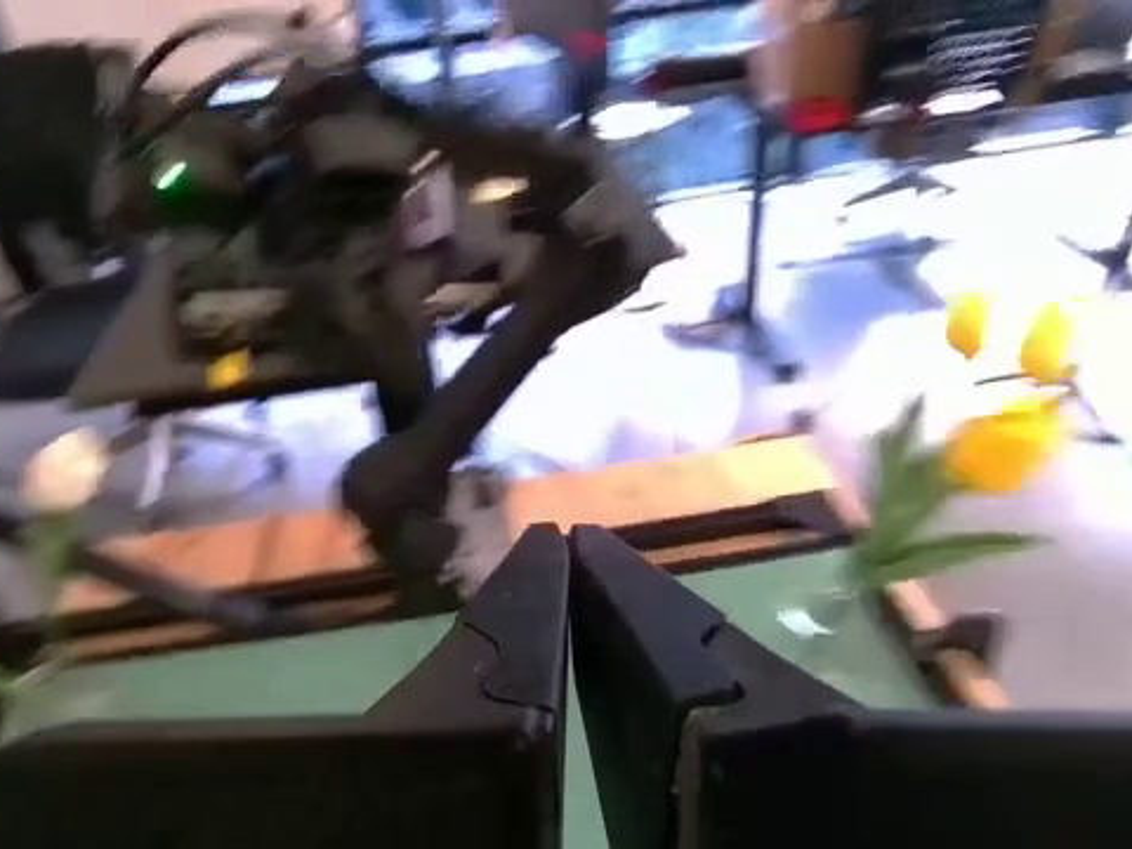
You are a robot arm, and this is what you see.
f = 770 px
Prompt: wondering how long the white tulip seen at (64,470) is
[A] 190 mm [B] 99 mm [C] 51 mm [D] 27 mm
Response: C

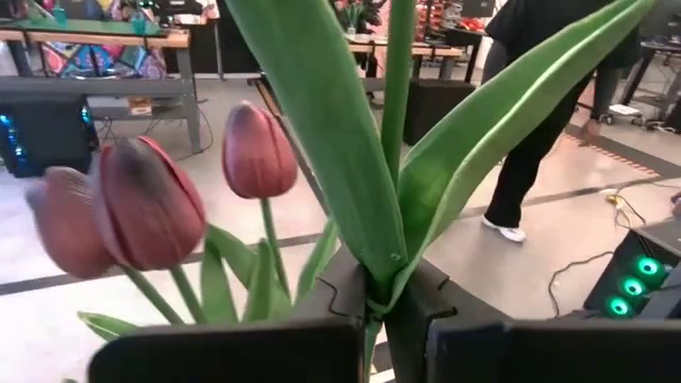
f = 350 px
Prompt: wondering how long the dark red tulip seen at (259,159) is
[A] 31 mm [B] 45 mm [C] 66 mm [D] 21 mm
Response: B

